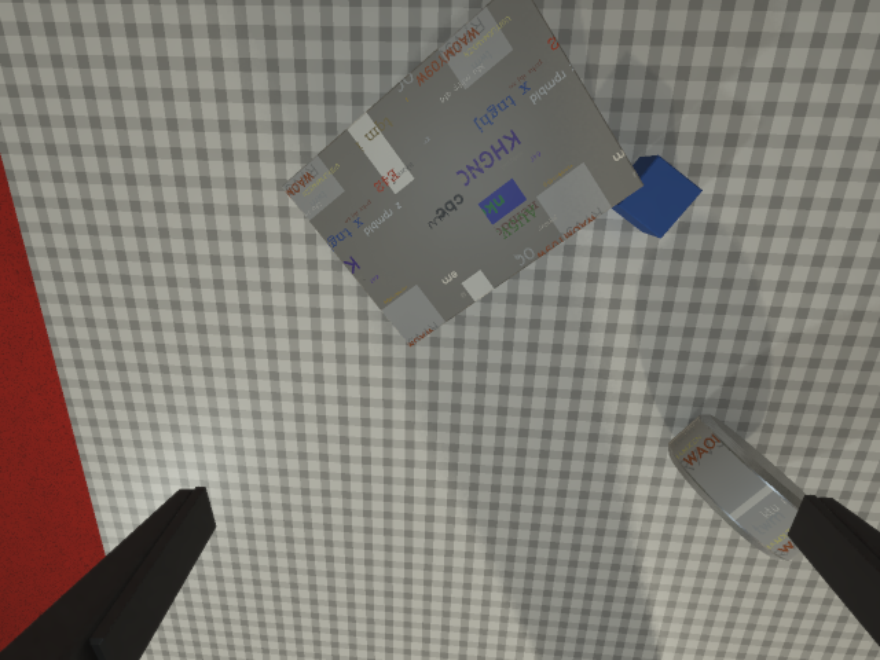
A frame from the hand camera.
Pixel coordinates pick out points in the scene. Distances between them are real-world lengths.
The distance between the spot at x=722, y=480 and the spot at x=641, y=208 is 16 centimetres.
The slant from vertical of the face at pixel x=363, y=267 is 90°.
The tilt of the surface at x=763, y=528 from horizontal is 13°.
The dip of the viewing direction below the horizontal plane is 71°.
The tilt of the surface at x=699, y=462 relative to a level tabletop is 73°.
